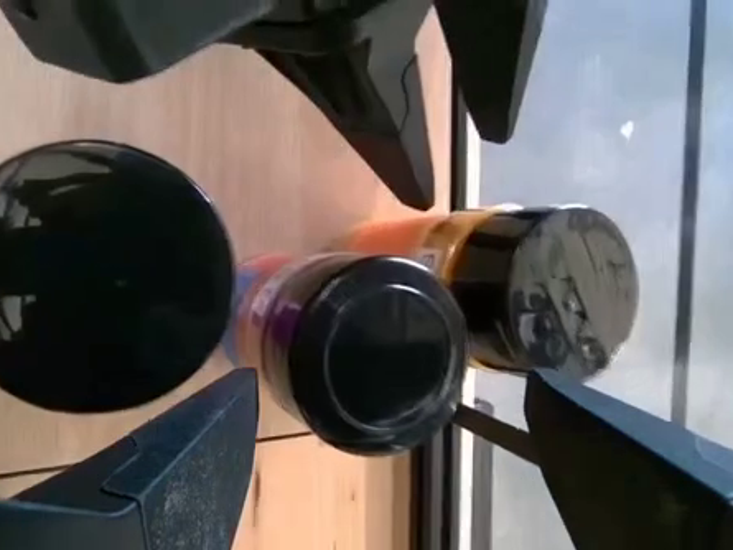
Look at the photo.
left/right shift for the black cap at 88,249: left: 5.1 cm
